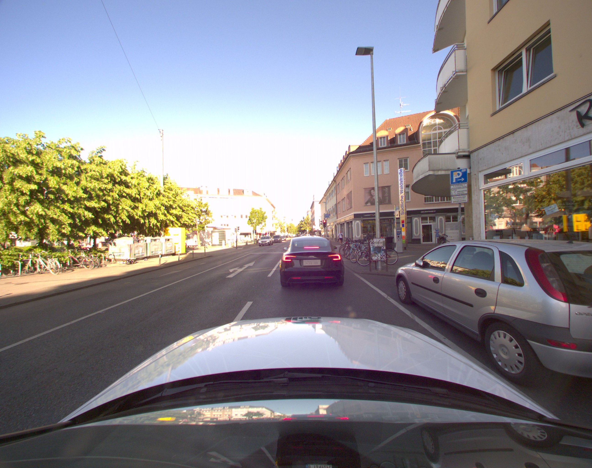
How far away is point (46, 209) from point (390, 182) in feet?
90.6

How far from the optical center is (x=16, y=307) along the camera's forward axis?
570cm

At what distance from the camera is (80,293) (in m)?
6.81

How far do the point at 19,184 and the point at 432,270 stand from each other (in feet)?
51.9

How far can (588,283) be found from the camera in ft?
6.65

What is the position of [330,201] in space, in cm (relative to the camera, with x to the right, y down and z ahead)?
(654, -664, 4784)

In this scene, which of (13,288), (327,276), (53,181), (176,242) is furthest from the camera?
(176,242)

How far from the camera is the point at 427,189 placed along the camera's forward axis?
39.8 feet

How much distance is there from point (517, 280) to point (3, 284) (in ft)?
48.9

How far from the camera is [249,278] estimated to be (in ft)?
25.9

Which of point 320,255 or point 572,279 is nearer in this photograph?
point 572,279

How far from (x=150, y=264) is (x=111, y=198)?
4.64m

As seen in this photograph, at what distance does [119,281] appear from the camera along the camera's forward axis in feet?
29.0

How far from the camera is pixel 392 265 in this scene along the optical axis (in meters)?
9.58

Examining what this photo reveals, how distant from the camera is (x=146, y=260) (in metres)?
15.8

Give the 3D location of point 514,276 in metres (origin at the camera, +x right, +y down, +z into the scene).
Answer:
(2.26, 0.46, 2.34)

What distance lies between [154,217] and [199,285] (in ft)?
44.8

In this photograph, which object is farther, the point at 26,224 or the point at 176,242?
the point at 176,242

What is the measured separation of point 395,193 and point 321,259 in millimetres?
23081

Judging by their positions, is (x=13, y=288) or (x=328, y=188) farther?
(x=328, y=188)

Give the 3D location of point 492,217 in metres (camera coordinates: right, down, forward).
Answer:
(6.76, -0.53, 7.79)

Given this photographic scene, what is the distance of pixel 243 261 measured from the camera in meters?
13.3

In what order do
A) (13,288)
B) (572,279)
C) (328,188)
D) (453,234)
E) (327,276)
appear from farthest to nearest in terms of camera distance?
1. (328,188)
2. (453,234)
3. (13,288)
4. (327,276)
5. (572,279)
